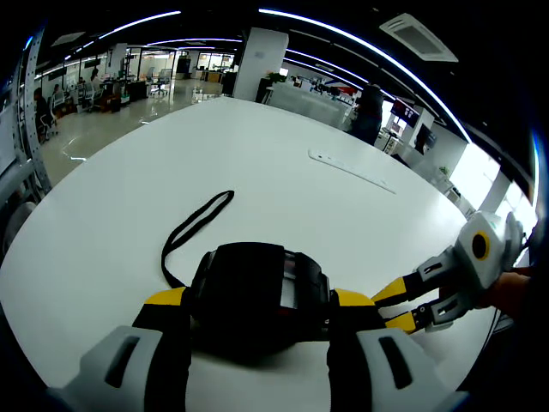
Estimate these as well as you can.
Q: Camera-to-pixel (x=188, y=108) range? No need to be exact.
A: About 535 mm
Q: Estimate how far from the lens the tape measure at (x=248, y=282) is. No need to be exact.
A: About 73 mm
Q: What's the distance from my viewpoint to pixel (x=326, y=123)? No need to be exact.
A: About 924 mm
